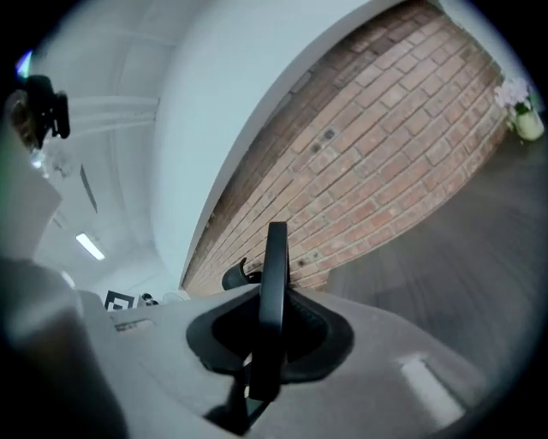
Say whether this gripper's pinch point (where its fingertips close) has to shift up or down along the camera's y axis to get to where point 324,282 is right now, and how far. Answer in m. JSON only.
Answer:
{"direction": "down", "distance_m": 0.269}

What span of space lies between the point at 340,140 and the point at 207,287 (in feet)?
6.793

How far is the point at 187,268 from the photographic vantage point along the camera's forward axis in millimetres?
1869

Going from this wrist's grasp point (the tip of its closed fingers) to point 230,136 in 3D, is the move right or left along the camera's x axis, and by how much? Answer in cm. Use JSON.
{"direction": "left", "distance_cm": 17.4}

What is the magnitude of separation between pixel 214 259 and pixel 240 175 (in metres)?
0.867

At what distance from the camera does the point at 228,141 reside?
476 mm

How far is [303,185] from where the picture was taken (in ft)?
1.707

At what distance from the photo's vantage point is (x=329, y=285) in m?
0.445

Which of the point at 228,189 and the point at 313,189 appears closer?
the point at 313,189

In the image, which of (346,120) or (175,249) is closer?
(346,120)

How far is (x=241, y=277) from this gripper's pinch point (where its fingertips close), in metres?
0.624

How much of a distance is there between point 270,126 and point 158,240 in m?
2.894

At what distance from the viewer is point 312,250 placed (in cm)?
58.5

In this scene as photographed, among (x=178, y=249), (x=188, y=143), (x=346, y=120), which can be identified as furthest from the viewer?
(x=178, y=249)

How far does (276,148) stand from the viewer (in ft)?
1.732

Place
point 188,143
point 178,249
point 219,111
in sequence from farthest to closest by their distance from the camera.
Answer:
point 178,249 > point 188,143 > point 219,111

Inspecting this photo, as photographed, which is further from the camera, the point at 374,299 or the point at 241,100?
the point at 241,100

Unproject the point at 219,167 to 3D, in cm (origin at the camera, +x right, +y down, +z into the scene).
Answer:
(-25.5, -23.7, 54.5)

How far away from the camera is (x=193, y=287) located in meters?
2.105

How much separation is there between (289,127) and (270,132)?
0.096 m

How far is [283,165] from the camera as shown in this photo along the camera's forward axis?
1.762 ft

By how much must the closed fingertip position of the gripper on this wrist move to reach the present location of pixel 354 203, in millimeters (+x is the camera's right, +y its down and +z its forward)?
(301, -110, 330)

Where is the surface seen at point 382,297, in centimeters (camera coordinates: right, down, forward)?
(26.3, 19.2, 23.4)

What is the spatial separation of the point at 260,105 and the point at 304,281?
83.0 centimetres

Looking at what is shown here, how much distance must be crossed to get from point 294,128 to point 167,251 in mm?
2531

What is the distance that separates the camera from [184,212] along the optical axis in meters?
0.898

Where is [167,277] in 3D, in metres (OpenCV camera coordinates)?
(-2.964, 1.606, 2.770)
